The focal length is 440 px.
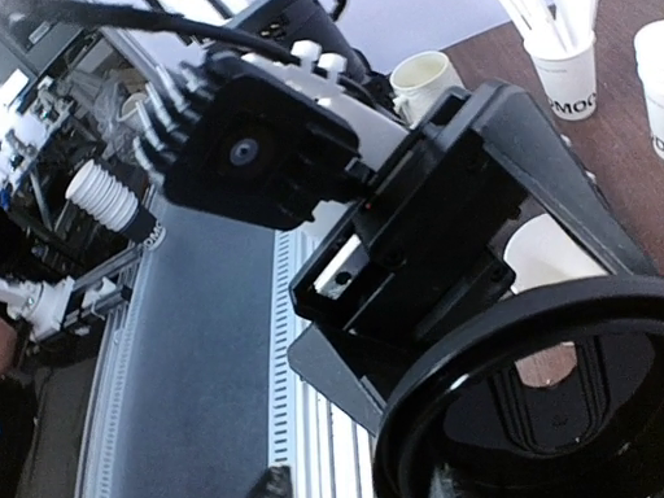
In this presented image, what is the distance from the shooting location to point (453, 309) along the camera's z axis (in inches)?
6.32

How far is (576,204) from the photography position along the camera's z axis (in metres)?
0.097

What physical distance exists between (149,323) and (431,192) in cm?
72.4

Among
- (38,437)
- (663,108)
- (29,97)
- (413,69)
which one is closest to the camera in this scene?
(663,108)

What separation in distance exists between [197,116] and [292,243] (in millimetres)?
566

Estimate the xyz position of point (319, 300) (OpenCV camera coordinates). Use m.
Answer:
(-0.005, 0.019, 0.161)

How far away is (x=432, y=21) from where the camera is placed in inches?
29.71

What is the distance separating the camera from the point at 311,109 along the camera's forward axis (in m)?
0.101

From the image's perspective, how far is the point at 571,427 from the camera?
0.097m

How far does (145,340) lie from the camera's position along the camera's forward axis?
0.720m

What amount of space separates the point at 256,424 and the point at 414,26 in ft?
2.420

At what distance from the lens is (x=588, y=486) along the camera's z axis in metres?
0.100

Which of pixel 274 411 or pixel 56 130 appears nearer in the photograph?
pixel 274 411

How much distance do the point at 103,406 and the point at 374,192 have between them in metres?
0.749

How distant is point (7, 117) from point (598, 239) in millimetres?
4248

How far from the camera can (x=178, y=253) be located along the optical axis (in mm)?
815

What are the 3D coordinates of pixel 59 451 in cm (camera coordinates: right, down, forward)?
(-54.8, 39.9, 69.7)

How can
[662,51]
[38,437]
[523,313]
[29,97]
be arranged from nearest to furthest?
[523,313]
[662,51]
[38,437]
[29,97]

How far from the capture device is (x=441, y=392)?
75mm

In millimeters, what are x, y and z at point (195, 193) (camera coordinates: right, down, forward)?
(-31, -12, 96)

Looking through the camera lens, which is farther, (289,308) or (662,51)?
(289,308)

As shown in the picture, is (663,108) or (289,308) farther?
(289,308)

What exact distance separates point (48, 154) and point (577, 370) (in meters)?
4.074
